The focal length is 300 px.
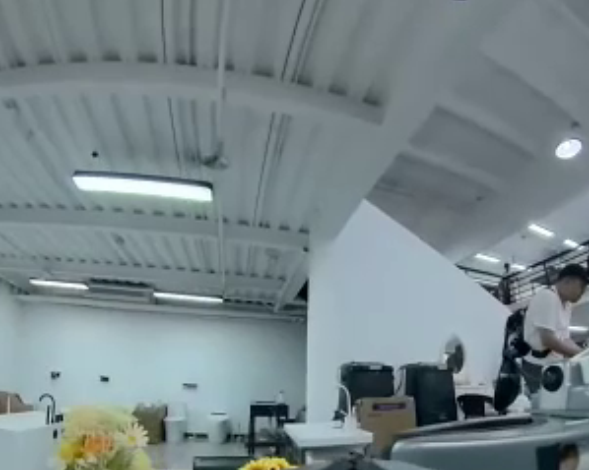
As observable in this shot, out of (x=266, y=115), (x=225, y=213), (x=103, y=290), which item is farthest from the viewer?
(x=103, y=290)

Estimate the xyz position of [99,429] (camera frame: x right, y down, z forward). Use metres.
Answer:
(-0.239, 0.208, 0.274)

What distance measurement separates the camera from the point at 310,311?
304.3cm

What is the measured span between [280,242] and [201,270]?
1.976m

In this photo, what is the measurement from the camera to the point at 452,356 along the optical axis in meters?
3.692

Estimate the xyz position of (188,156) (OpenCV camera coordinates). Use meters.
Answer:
(-0.910, -0.691, 2.608)

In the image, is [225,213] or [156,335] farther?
[156,335]

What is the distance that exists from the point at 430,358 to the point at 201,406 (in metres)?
4.130

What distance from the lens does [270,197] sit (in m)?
3.118

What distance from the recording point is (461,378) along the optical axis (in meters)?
3.554

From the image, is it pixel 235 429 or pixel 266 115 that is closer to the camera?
pixel 266 115

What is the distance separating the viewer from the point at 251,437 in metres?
3.465

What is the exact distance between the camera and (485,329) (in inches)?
162.01

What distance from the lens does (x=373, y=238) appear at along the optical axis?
13.870 feet

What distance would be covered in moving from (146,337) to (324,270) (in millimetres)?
3983

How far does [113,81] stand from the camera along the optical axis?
5.609 ft

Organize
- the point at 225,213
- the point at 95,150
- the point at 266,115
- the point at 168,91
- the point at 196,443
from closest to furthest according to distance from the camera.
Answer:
the point at 168,91, the point at 266,115, the point at 95,150, the point at 225,213, the point at 196,443

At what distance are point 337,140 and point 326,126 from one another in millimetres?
163

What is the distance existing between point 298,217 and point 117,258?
10.315ft

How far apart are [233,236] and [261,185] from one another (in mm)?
859

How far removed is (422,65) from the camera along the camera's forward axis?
151.4 centimetres

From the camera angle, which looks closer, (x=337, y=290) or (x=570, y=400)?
(x=570, y=400)

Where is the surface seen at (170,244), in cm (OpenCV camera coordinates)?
(-172.8, 9.2, 414.8)
